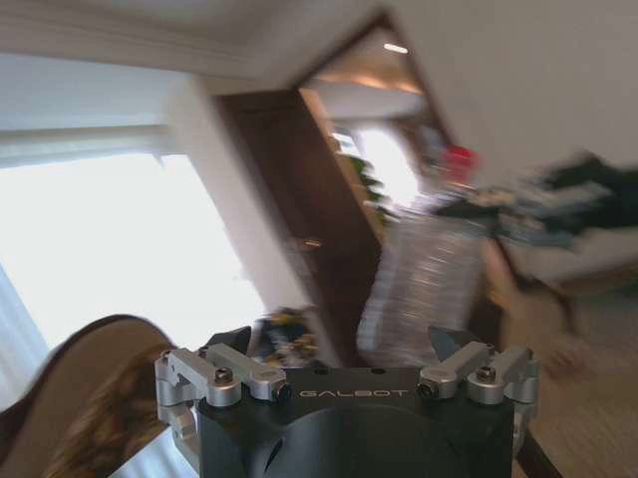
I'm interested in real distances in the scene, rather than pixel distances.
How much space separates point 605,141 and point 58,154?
328.3cm

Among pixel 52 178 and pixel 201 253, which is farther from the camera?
pixel 201 253

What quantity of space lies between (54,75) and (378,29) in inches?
73.42

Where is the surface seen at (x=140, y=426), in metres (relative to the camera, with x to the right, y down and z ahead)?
(-0.690, 0.693, 1.477)

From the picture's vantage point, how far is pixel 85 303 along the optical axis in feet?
7.709

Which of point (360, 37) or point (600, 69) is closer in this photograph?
point (600, 69)

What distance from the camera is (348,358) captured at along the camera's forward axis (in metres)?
2.508

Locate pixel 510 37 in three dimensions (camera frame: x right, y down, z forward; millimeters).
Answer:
(1044, -1146, 2163)

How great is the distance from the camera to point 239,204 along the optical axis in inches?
102.15

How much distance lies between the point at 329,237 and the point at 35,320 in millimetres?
1764

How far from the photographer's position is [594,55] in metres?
1.987

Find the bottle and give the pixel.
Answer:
(424, 284)

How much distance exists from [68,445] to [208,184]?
1729 mm

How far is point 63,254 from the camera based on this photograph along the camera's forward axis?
7.734 ft

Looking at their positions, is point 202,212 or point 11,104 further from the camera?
point 202,212

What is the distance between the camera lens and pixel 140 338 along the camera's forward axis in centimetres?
184.0

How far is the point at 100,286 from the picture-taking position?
245.3 centimetres

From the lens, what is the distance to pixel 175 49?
240.6 cm
